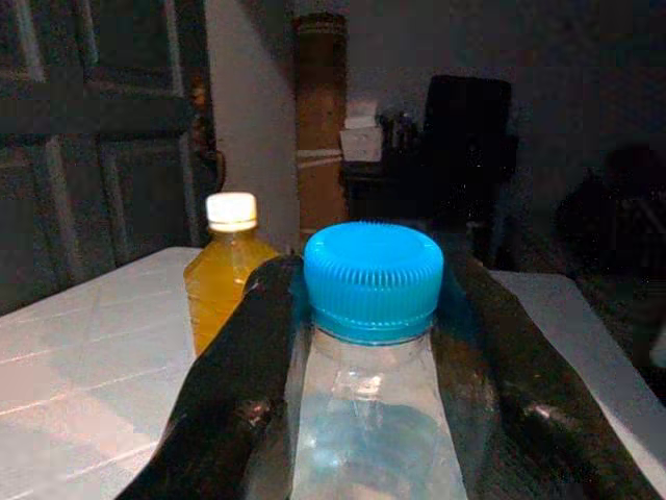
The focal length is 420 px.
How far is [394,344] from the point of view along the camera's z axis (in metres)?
0.083

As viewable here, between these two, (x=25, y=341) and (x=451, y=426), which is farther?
(x=25, y=341)

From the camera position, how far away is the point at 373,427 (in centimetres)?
9.0

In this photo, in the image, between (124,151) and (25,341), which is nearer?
(25,341)

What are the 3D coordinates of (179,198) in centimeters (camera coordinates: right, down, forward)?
(-34.9, -10.6, 96.1)

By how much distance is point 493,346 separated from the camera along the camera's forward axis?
6.5 centimetres

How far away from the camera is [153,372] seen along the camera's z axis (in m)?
0.438

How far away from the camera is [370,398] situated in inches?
3.49

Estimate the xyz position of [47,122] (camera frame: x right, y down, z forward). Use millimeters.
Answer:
(-434, -186, 639)

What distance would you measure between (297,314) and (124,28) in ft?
2.981

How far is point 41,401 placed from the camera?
393mm

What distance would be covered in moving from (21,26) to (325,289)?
74.8cm

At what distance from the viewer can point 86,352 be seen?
18.97 inches

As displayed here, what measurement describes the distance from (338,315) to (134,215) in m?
0.838

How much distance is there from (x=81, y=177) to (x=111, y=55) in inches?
9.40

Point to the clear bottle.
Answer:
[364, 417]

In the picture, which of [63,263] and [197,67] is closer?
[63,263]

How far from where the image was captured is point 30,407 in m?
0.385
